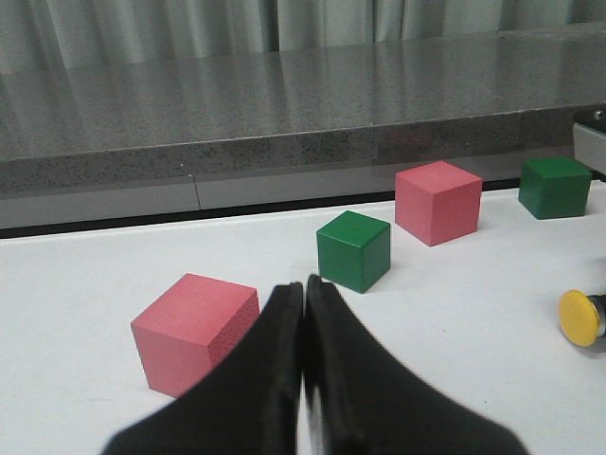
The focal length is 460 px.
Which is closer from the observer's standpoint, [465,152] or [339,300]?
[339,300]

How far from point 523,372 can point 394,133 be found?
280 millimetres

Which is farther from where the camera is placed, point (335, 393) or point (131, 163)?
point (131, 163)

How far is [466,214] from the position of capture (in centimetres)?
46.5

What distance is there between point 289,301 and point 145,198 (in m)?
0.462

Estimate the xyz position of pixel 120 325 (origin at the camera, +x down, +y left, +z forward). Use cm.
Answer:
(10.1, 15.5, 39.5)

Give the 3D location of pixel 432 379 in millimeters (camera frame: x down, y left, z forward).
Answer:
(119, -88, 321)

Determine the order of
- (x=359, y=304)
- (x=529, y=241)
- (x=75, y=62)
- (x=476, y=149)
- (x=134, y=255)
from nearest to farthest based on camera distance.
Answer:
(x=359, y=304)
(x=529, y=241)
(x=134, y=255)
(x=476, y=149)
(x=75, y=62)

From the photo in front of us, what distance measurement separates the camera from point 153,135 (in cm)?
54.2

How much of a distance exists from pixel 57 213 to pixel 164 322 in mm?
310

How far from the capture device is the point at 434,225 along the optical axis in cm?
45.3

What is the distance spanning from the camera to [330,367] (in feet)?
0.259

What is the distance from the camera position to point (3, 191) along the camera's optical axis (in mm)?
516

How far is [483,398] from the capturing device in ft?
0.994

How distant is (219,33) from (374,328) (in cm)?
88.9

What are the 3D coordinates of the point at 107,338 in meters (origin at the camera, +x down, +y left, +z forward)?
(0.108, 0.160, 0.381)

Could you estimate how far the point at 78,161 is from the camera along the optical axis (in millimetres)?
506

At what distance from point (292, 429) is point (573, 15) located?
129.8cm

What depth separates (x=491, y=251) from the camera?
0.449 m

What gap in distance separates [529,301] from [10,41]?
1.136 m

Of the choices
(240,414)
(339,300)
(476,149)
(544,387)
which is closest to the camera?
(240,414)

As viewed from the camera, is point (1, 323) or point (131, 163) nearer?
point (1, 323)

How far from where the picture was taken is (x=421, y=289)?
40.6cm
